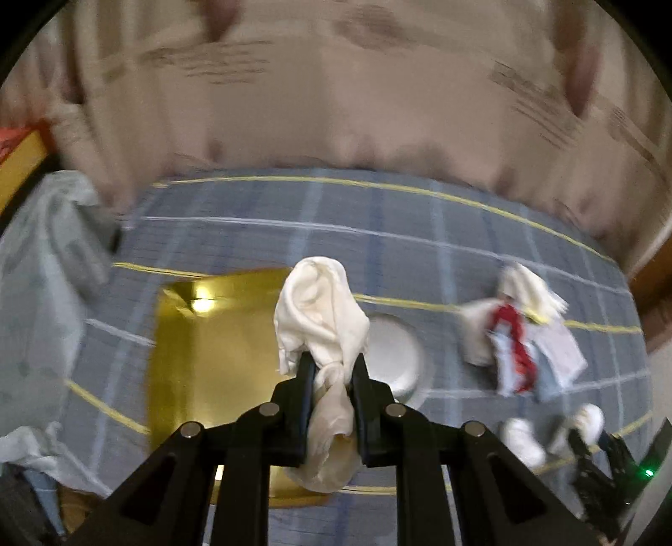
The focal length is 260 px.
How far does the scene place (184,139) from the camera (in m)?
0.41

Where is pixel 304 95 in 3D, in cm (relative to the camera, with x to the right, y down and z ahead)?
(-4.7, -28.0, 33.4)

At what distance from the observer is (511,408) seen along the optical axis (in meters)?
0.23

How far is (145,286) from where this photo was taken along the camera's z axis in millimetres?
308

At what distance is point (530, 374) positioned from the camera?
0.23 m

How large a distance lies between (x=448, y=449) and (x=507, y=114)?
47.3cm

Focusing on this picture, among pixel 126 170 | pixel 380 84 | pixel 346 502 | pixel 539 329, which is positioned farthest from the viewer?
pixel 126 170

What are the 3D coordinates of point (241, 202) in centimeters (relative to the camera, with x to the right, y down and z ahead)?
(-15.8, -12.1, 40.5)

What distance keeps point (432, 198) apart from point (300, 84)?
0.29m

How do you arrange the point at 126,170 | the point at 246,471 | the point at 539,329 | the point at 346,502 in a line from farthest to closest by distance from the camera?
the point at 126,170, the point at 539,329, the point at 346,502, the point at 246,471

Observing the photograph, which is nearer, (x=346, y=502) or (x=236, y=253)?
(x=346, y=502)

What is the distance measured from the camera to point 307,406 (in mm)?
80

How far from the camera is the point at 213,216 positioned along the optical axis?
38.6 centimetres

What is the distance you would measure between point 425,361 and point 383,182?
305mm

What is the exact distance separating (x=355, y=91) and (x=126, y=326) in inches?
18.79

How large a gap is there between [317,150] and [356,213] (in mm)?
143

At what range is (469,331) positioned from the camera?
0.27 metres

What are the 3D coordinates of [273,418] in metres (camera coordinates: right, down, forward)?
(-0.019, 0.045, 0.069)

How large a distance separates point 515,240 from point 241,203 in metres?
0.48

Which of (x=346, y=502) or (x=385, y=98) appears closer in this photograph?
(x=346, y=502)

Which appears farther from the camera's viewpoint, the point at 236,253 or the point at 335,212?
the point at 335,212

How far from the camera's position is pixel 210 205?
1.320 ft

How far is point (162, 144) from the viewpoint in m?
0.40
